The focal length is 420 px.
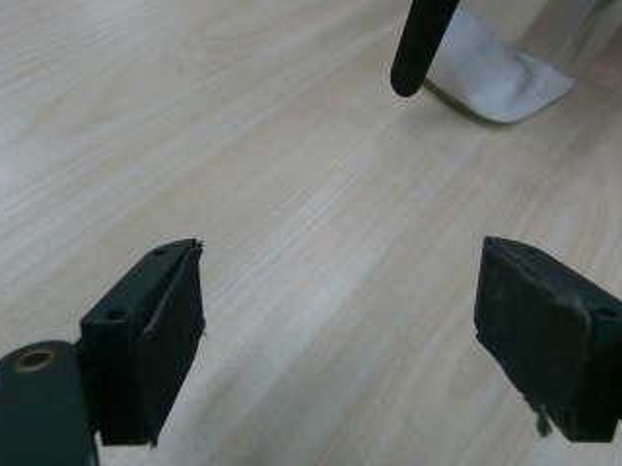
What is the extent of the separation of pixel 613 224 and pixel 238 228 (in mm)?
150

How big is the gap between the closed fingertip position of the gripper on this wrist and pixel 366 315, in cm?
3.4

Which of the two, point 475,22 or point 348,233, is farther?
point 475,22

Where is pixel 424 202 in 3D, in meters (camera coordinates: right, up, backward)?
(0.045, 0.012, -0.169)

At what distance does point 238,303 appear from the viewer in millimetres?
138

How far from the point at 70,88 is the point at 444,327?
19.2 cm

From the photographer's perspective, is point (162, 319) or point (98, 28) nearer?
point (162, 319)

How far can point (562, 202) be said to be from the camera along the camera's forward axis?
17.5 cm

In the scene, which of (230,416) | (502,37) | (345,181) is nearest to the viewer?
(230,416)

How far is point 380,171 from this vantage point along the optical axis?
177mm

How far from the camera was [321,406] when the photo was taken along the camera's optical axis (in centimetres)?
12.2

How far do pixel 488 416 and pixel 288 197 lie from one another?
0.101m

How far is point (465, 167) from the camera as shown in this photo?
0.183 meters

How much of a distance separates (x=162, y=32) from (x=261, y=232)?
0.144m

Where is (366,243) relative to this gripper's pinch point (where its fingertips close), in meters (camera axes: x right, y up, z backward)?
(0.012, 0.004, -0.042)

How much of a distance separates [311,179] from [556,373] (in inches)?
4.63

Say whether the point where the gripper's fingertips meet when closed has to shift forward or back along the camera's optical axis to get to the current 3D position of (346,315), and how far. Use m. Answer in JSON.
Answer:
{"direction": "forward", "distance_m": 0.025}

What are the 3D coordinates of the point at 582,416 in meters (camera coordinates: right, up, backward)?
(0.044, -0.030, -0.069)

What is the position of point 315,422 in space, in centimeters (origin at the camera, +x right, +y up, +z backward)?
(0.1, -5.4, -11.9)

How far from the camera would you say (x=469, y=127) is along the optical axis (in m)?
0.199

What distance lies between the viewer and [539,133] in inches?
7.88

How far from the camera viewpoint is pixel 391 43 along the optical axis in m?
0.235

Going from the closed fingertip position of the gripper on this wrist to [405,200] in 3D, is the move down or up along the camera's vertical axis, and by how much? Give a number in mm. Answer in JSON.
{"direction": "up", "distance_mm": 20}

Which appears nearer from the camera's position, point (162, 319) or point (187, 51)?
point (162, 319)

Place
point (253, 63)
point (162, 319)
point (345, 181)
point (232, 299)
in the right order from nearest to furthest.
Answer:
point (162, 319), point (232, 299), point (345, 181), point (253, 63)

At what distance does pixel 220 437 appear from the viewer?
11.5 centimetres

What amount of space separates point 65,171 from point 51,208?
0.73 inches
